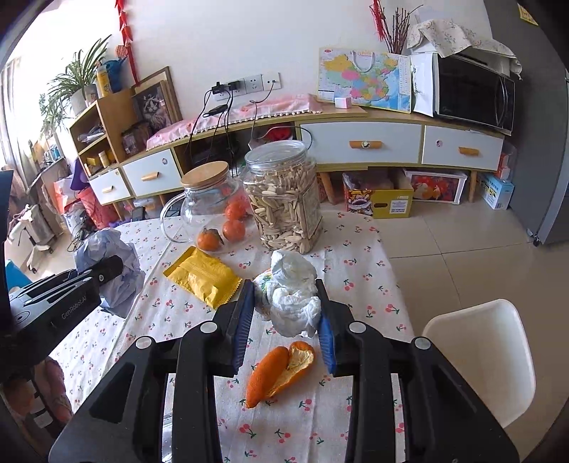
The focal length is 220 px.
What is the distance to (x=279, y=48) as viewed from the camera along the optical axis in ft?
2.459

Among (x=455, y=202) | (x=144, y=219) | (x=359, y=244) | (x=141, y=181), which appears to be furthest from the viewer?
(x=144, y=219)

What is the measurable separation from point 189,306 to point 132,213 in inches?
41.44

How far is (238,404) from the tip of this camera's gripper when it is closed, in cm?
16.1

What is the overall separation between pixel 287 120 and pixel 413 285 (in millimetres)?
707

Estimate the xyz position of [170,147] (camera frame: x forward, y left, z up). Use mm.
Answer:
(826, 507, 374)

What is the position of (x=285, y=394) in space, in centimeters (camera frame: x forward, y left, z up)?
(18.1, 0.0, -16.7)

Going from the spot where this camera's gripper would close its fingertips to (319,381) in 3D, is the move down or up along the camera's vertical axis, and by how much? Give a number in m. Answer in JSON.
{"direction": "down", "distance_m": 0.118}

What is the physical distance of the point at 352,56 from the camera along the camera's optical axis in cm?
70.1

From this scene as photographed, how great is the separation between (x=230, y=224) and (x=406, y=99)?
88.7 cm

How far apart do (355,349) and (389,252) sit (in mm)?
731

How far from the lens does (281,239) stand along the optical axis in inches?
13.03

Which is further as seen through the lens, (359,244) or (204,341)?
(359,244)

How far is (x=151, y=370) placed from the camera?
51 millimetres

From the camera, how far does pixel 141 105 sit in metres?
0.919

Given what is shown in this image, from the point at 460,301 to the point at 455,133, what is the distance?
2.095 ft

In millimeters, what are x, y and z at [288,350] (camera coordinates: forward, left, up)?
(215, -4, -128)

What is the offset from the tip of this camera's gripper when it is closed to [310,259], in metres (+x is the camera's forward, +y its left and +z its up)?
(0.191, -0.038, -0.002)

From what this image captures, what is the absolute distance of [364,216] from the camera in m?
0.387

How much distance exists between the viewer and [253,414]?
167 millimetres

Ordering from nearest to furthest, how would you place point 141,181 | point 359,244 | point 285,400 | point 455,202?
1. point 285,400
2. point 359,244
3. point 455,202
4. point 141,181

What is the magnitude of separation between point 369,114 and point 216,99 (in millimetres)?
732

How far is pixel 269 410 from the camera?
0.169 metres

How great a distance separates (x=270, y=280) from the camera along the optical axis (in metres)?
0.114

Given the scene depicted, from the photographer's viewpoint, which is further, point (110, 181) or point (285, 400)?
point (110, 181)

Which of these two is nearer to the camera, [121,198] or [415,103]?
[415,103]

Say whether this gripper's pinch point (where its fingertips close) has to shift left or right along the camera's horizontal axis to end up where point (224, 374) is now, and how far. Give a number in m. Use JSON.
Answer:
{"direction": "left", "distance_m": 0.022}
